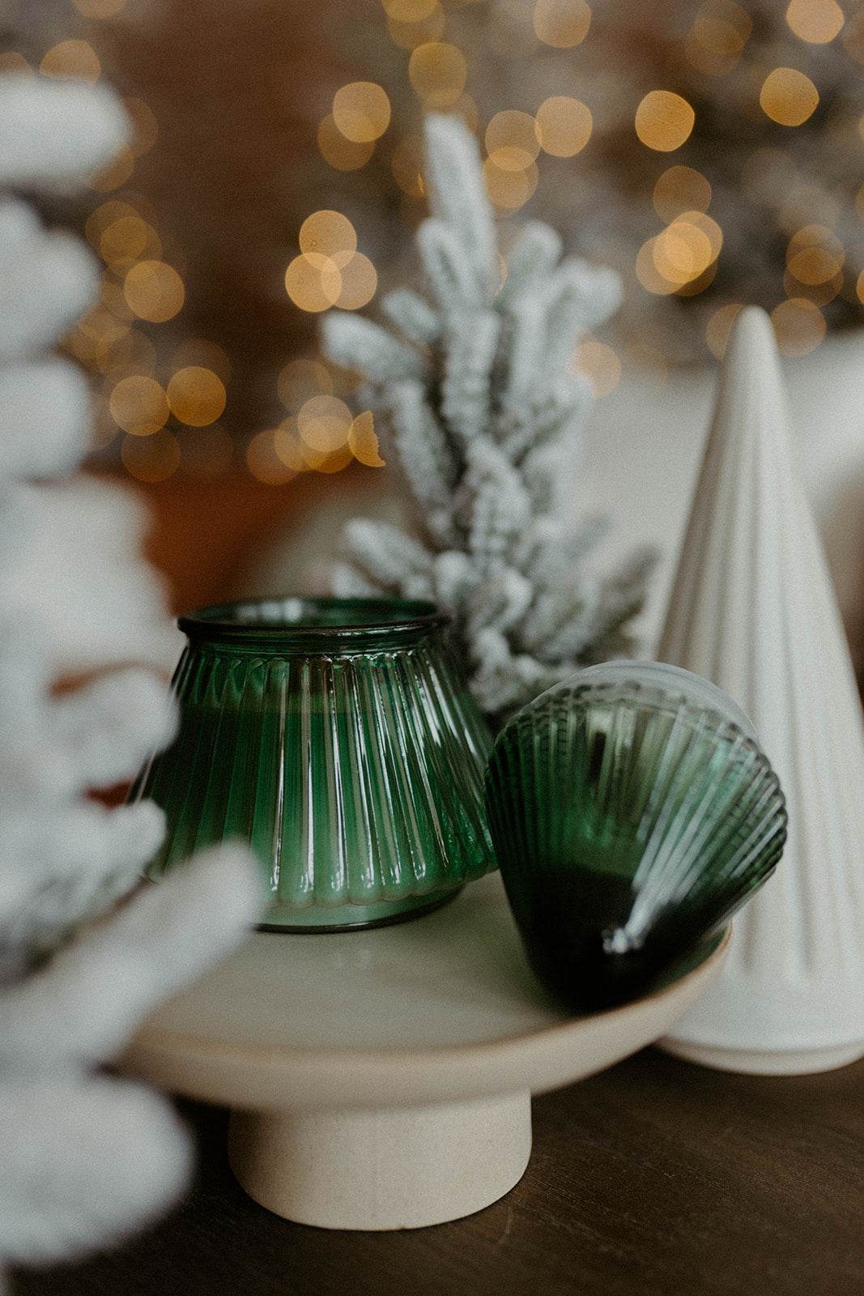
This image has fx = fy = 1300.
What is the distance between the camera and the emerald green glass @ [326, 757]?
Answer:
44.6 centimeters
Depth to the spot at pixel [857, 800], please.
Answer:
52.0 centimeters
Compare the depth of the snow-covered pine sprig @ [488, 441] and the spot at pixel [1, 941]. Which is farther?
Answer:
The snow-covered pine sprig @ [488, 441]
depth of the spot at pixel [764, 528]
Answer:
52.2 centimeters
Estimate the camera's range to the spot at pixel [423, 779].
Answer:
46.0 centimeters
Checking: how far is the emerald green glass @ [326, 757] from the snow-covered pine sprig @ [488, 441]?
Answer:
19.3 centimeters
